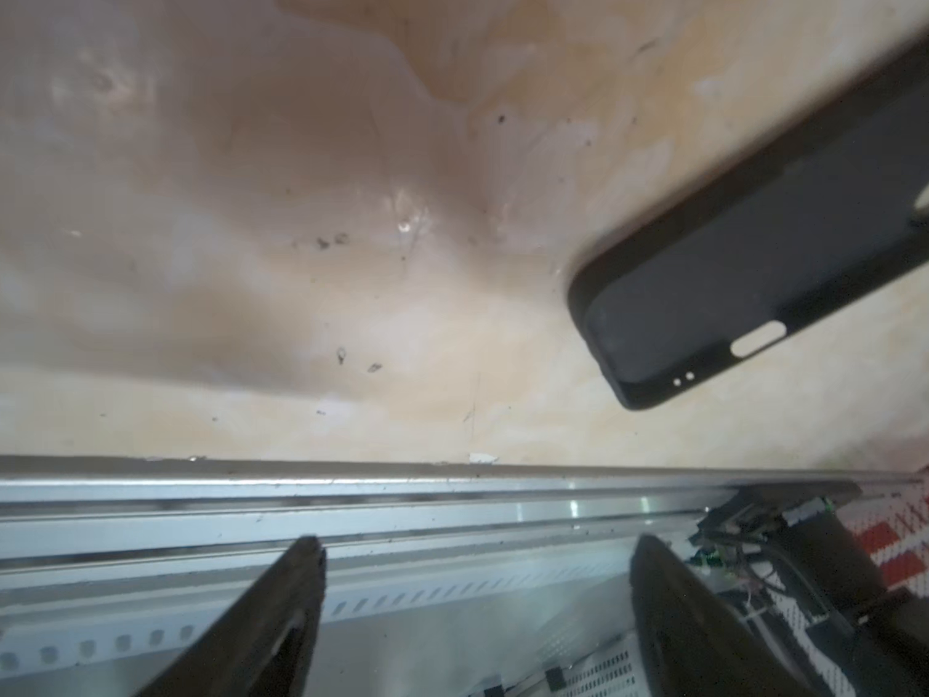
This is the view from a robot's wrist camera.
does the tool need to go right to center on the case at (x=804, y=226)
Yes

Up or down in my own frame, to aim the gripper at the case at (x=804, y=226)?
up

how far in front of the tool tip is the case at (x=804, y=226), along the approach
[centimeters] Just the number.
5.6

